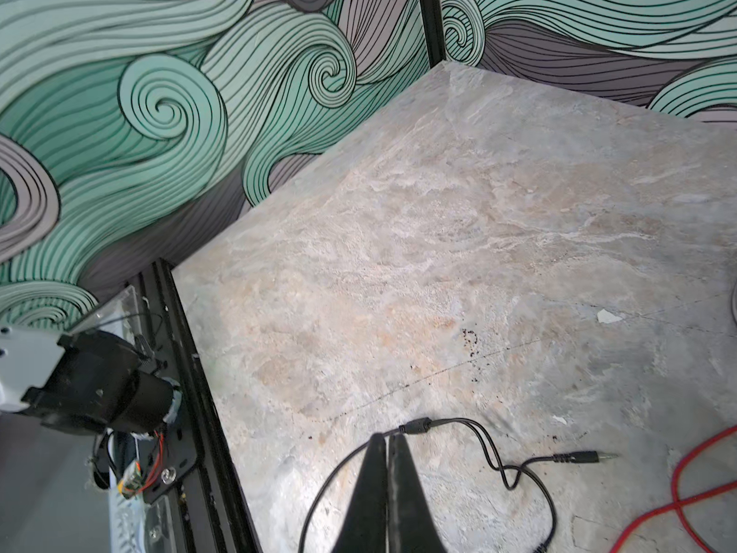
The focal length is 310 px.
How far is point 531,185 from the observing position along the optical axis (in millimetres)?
427

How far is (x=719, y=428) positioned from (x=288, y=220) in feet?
1.904

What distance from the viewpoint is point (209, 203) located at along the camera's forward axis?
0.636 meters

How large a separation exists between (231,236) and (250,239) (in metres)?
0.049

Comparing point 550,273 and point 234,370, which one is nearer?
point 550,273

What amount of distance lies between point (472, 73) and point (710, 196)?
0.458 metres

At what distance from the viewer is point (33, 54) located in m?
0.423

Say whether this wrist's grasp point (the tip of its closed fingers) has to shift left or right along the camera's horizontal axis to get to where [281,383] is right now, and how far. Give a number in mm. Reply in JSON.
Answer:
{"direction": "left", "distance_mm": 112}

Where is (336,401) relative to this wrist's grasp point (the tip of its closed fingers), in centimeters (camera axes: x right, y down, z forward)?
(-4.0, 8.5, 26.7)

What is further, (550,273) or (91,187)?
(91,187)

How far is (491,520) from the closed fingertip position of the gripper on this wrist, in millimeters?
241

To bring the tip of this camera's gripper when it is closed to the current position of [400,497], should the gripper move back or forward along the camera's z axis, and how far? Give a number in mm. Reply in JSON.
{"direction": "back", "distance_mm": 27}

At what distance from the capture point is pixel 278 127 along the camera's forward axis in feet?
2.064

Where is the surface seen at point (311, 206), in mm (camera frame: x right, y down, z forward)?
(-102, -120, 570)

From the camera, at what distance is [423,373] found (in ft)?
1.128

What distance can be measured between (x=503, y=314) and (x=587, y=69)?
43.6 cm

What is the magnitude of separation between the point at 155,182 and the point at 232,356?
342 mm

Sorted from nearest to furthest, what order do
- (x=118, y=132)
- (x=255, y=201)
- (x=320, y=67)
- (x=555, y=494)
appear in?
1. (x=555, y=494)
2. (x=118, y=132)
3. (x=320, y=67)
4. (x=255, y=201)

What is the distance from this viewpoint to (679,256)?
0.313m

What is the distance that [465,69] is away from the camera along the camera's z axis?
64.0cm

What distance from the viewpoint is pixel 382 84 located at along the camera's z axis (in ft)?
2.295

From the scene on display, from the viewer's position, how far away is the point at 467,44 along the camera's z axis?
2.118 ft

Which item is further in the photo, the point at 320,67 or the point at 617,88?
the point at 320,67

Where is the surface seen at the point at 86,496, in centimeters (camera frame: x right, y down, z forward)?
(-34.6, 25.2, 40.7)

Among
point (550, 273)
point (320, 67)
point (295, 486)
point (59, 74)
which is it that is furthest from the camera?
point (320, 67)

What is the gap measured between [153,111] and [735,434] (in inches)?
30.94

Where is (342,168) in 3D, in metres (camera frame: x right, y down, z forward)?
(-0.048, -0.194, 0.599)
